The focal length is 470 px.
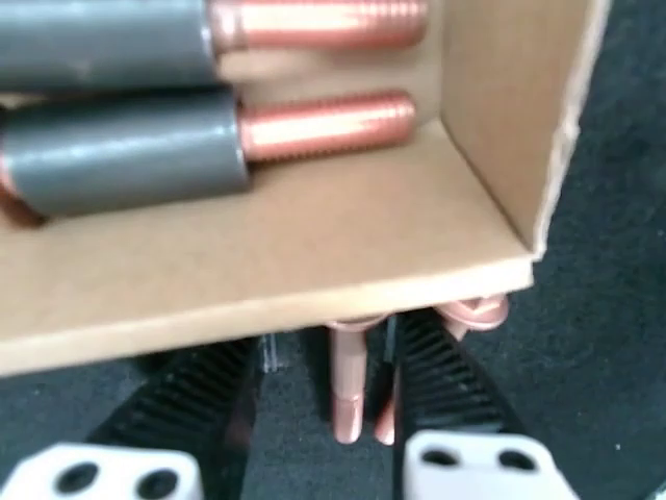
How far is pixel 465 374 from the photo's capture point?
0.316 ft

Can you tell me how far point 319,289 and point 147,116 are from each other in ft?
0.13

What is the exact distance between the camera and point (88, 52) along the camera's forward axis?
68 millimetres

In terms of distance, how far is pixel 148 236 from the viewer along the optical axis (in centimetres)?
7.9

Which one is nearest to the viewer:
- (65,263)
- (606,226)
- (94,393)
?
(65,263)

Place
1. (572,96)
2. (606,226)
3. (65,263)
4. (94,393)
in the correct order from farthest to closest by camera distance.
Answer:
(94,393) > (606,226) > (65,263) > (572,96)

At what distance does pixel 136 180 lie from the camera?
3.04 inches

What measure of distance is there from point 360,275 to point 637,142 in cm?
7.7

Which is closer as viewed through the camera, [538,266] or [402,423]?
[402,423]

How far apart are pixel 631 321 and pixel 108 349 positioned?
0.452 feet

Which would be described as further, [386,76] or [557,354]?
[557,354]

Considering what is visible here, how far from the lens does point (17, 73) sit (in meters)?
0.07

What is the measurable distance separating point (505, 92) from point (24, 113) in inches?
2.97

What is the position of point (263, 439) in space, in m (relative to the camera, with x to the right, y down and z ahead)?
(-0.024, 0.068, 0.168)

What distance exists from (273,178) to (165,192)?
0.02m

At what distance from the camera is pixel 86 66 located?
7.0 cm

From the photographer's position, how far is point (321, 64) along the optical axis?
90 mm

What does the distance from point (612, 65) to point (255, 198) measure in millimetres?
75

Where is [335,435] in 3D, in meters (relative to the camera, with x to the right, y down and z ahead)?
(0.001, 0.062, 0.157)

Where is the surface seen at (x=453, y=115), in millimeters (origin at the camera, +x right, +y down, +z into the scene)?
(23, -25, 90)

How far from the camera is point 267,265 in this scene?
0.07 metres

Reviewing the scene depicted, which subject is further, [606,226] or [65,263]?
[606,226]

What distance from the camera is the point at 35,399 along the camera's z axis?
0.503 feet
